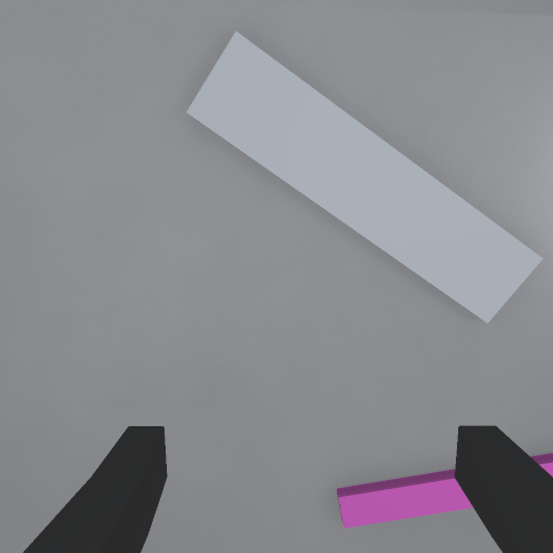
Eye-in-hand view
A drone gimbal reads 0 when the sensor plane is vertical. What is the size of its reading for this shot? 75 deg
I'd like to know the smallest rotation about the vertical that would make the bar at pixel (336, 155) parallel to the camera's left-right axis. 35 deg
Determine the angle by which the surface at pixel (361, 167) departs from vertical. 90 deg
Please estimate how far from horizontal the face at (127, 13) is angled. 0 deg
